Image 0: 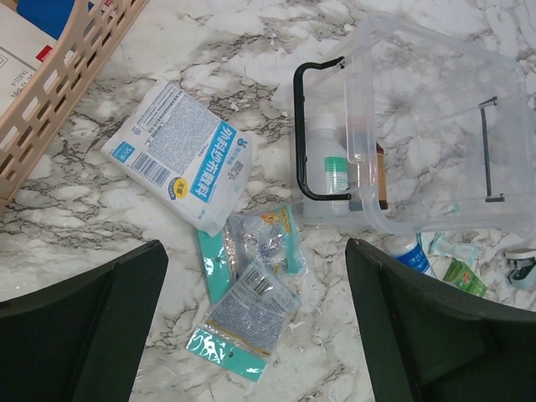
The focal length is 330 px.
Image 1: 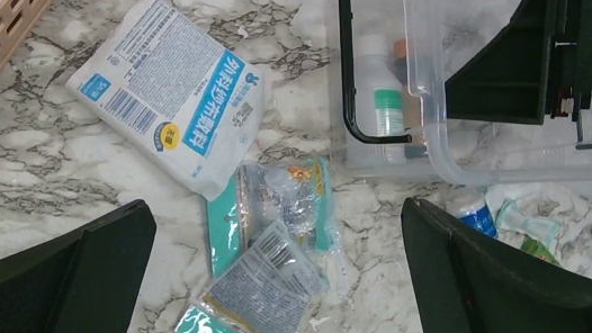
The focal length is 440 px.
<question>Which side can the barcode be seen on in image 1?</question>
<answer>left</answer>
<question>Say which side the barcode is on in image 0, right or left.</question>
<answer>left</answer>
